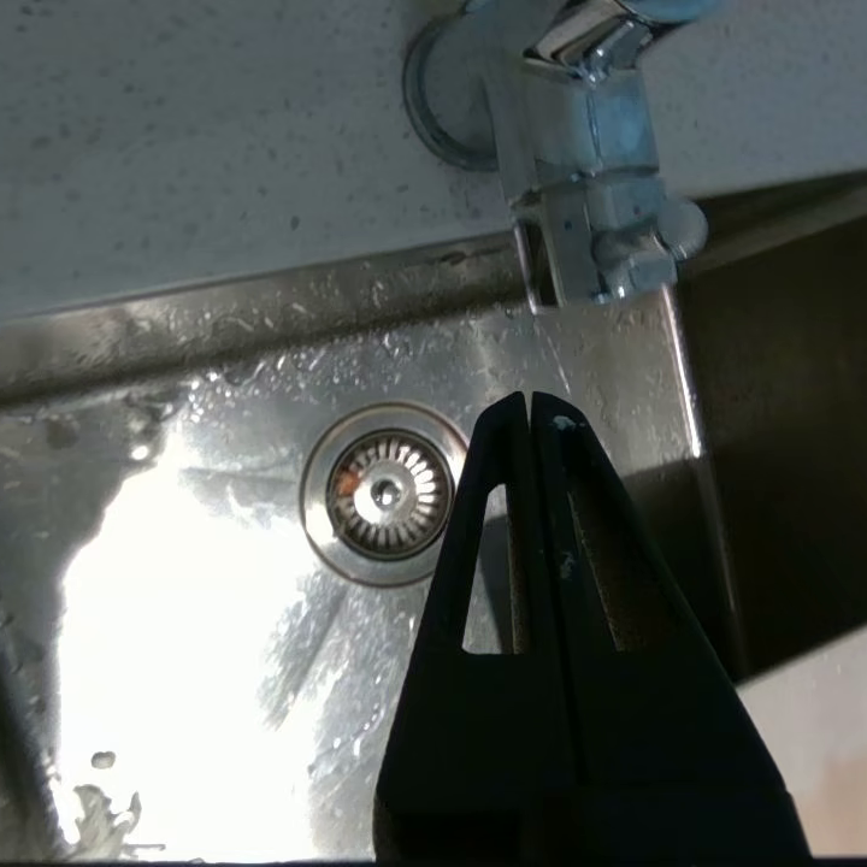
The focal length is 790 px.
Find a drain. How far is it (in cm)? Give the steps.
Pixel: (388, 455)
Opposite edges: (354, 579), (400, 404)
Size in the image = √((400 − 354)² + (579 − 404)²) = 181 px
True size ≈ 10.8 cm
Depth = focal length × true size ÷ size in the image = 790 × 10.8 ÷ 181 = 47.1 cm
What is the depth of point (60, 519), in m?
0.40
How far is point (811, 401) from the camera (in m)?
0.46
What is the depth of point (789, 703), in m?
0.31
